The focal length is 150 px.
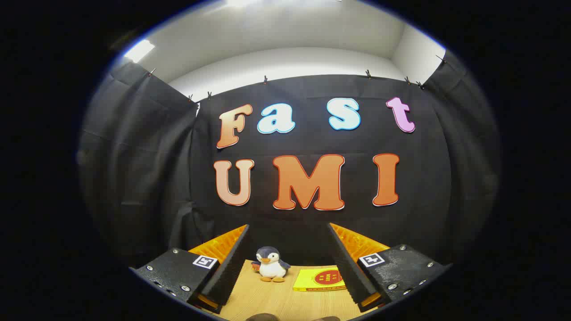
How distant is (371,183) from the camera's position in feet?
2.178

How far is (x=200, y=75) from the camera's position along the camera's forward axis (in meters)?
1.140

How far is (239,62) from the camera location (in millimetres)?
1028

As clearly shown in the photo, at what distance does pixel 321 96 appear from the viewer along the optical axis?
31.50 inches

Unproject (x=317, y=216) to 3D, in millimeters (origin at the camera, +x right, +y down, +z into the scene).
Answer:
(145, 302, 711)

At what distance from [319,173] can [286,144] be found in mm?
260

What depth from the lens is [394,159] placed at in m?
0.642

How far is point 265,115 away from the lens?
88.4 centimetres

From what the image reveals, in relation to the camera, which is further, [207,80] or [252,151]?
[207,80]

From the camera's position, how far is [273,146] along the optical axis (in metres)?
0.836

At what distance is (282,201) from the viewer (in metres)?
0.773

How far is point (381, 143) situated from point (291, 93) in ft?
2.145

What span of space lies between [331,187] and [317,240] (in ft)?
1.133

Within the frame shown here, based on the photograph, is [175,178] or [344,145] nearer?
[344,145]

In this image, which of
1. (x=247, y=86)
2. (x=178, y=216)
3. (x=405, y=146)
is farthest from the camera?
(x=247, y=86)

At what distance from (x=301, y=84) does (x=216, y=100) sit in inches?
29.95

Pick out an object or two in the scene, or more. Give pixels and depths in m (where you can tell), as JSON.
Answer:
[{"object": "wooden table", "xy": [267, 298]}, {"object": "plush penguin", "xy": [271, 264], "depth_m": 0.512}]

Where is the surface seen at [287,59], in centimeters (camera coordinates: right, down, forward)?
(-2.4, -102.8, 91.5)
